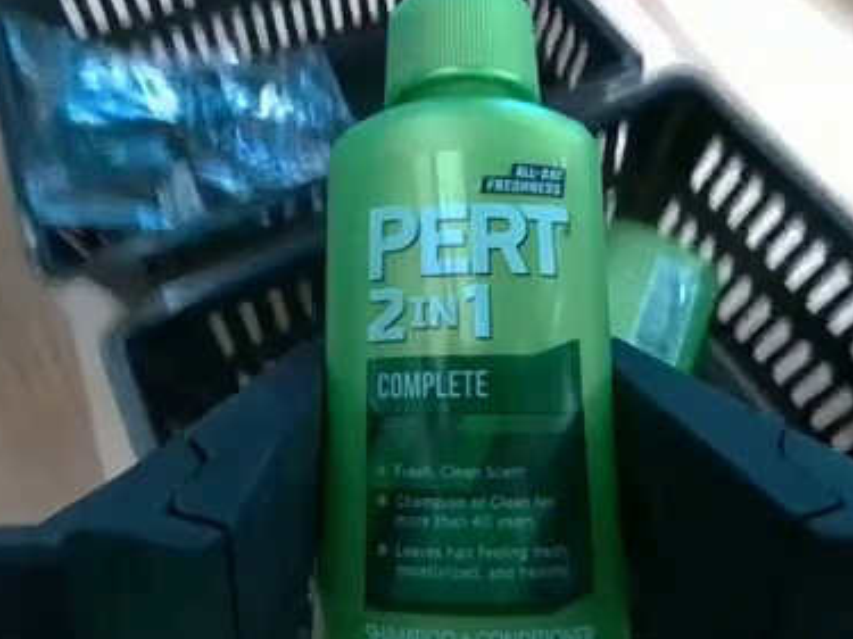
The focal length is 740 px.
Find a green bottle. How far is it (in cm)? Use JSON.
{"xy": [471, 542], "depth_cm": 8.1}
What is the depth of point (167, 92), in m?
0.206
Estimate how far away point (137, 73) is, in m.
0.209
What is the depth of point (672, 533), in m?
0.079
